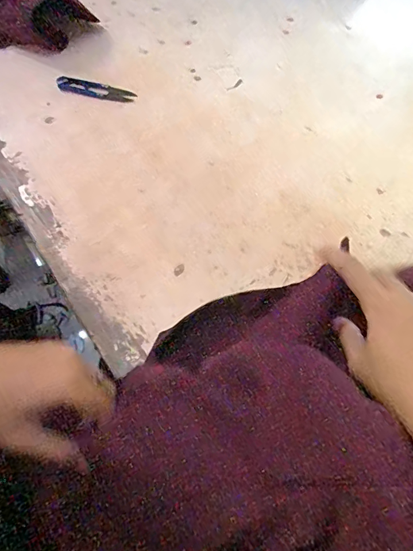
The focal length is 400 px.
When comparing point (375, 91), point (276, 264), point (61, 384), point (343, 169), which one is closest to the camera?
point (61, 384)

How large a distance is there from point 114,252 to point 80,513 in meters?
0.20

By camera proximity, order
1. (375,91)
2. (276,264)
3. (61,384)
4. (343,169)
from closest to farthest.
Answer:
(61,384) → (276,264) → (343,169) → (375,91)

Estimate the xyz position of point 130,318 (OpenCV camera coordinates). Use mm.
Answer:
(-67, 36, 357)

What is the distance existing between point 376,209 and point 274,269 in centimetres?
12.1

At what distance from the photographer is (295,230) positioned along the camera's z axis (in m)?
0.38

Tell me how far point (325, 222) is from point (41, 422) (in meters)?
0.29

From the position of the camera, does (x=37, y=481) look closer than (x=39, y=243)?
Yes

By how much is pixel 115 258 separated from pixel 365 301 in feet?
0.72

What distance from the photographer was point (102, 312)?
364 mm

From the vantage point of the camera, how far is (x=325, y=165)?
412 millimetres

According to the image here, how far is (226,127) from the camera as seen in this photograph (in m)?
0.44

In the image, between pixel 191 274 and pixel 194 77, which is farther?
pixel 194 77

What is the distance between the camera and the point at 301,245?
37.8 centimetres

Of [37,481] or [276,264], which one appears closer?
[37,481]

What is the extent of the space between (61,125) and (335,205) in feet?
1.08

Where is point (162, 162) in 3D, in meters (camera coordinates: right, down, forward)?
(-0.048, -0.123, 0.427)

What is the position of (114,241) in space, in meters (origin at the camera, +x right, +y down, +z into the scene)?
(-0.089, -0.034, 0.386)

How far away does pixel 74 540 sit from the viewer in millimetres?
278

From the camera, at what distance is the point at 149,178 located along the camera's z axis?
1.369 ft

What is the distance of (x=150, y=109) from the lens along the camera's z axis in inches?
18.38

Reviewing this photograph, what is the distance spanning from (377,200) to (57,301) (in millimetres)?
323

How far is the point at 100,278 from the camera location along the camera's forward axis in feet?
1.23
